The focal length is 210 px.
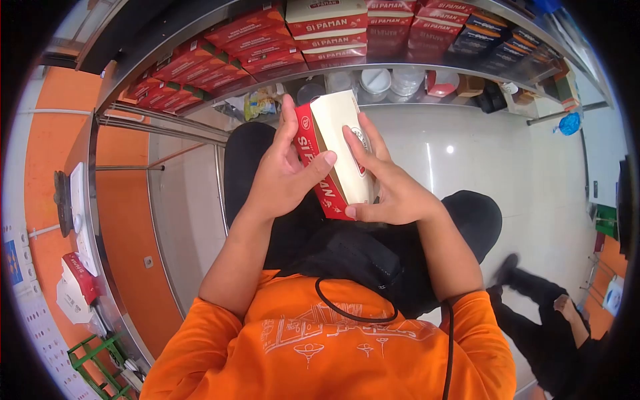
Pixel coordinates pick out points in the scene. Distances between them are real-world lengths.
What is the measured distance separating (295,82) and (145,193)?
4.066 ft

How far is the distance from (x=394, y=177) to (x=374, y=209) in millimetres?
51

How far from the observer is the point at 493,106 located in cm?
69.9

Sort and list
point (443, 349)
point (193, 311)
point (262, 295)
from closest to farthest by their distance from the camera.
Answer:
point (443, 349), point (193, 311), point (262, 295)

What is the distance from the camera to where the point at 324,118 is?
22.7 centimetres

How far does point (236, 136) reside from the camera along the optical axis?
0.480m

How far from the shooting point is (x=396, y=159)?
3.395 feet

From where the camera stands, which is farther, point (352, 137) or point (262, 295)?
point (262, 295)

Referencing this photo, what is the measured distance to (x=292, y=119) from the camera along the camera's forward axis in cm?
23.3

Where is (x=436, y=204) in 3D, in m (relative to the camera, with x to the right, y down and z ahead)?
(0.172, -0.005, 0.271)

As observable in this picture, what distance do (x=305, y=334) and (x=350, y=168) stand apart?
211mm

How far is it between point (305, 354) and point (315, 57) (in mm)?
641

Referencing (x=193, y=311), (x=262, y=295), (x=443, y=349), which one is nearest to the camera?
(x=443, y=349)

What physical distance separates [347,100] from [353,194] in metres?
0.139

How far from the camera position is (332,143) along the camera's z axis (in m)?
0.242

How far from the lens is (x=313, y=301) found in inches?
11.41

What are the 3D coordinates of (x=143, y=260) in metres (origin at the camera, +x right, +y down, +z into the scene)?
(-1.340, 0.400, 1.087)

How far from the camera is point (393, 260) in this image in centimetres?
35.5

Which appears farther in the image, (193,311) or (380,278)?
(380,278)

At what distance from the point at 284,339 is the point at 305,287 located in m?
0.130

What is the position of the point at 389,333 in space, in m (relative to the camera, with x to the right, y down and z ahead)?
(0.086, 0.157, 0.211)

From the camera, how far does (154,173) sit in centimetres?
119.2
